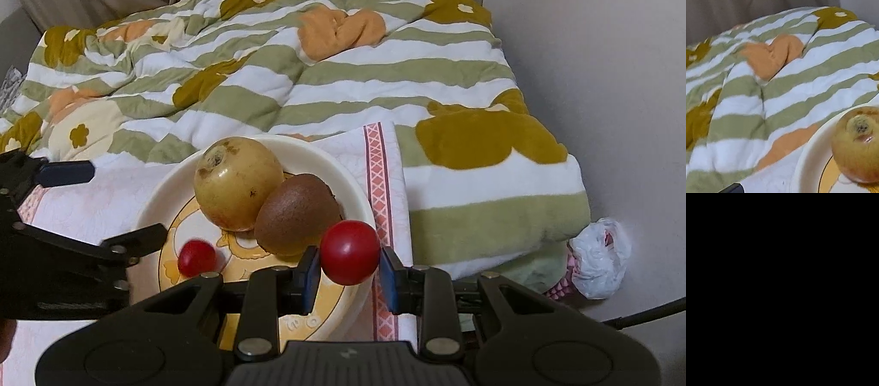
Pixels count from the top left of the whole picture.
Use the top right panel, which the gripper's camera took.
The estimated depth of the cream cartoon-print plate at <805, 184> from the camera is 20.5 cm.
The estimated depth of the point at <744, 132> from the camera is 53.0 cm.
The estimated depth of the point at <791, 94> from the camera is 65.7 cm.
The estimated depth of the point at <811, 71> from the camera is 70.9 cm.
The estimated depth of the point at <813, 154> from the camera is 22.4 cm.
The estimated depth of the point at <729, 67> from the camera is 78.9 cm.
